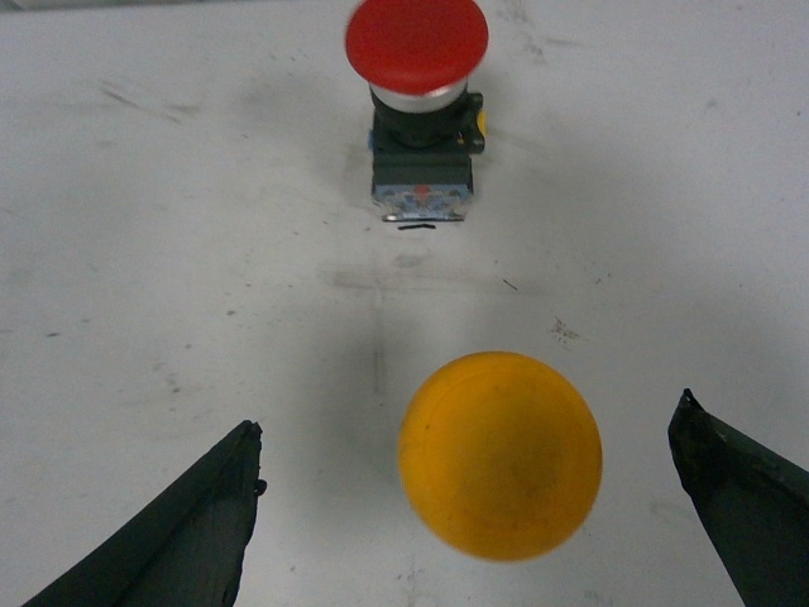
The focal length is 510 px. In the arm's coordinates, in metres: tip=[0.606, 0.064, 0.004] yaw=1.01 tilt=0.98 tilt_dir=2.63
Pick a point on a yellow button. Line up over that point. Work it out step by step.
Yellow button: at (499, 457)
Where the gripper would land: (444, 422)
Error right in the image: about 0.010 m
Error up in the image: about -0.008 m
Image right, in the arm's axes = (cos(yaw), sin(yaw)) = (cos(1.01), sin(1.01)) = (0.532, 0.847)
Image up, in the arm's axes = (-sin(yaw), cos(yaw)) = (-0.847, 0.532)
Move = error right * image right + error up * image up = 0.010 * (0.532, 0.847) + (-0.008) * (-0.847, 0.532) = (0.012, 0.004) m
Target = tip + move = (0.606, 0.064) + (0.012, 0.004) = (0.618, 0.068) m
Distance to move = sqrt(0.012^2 + 0.004^2) = 0.013 m
Lined up to begin with (within 0.02 m)? 0.013 < 0.02, so yes
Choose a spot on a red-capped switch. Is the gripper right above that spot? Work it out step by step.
Red-capped switch: at (417, 43)
Where the gripper would land: (444, 422)
Error right in the image: about -0.004 m
Error up in the image: about 0.095 m
Image right, in the arm's axes = (cos(yaw), sin(yaw)) = (cos(1.01), sin(1.01)) = (0.532, 0.847)
Image up, in the arm's axes = (-sin(yaw), cos(yaw)) = (-0.847, 0.532)
Move = error right * image right + error up * image up = -0.004 * (0.532, 0.847) + 0.095 * (-0.847, 0.532) = (-0.083, 0.047) m
Target = tip + move = (0.606, 0.064) + (-0.083, 0.047) = (0.523, 0.111) m
Distance to move = sqrt((-0.083)^2 + 0.047^2) = 0.095 m
Lined up (within 0.02 m)? 0.095 >= 0.02, so no
